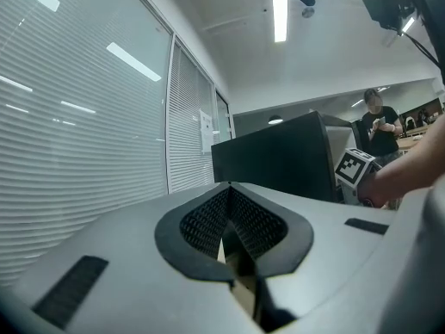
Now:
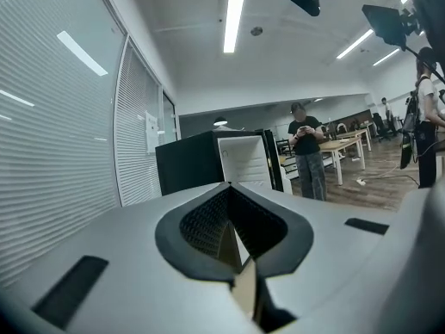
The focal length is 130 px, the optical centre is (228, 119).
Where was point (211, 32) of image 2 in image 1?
[257, 24]
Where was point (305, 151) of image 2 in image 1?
[382, 150]
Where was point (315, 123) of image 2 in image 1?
[392, 115]
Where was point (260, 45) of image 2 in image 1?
[312, 30]
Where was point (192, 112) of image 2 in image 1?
[246, 110]
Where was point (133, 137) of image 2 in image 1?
[188, 136]
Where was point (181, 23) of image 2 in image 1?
[225, 20]
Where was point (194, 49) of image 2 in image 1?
[243, 45]
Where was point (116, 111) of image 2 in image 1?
[168, 108]
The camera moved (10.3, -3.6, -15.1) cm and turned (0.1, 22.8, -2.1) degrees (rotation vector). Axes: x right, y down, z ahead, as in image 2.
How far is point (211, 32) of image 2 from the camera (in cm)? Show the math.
Same point in image 1: (257, 24)
Lens distortion: too large to triangulate
Depth ~ 242.9 cm
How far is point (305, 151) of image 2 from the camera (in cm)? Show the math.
Same point in image 1: (382, 150)
Lens distortion: too large to triangulate
Depth ~ 152.0 cm
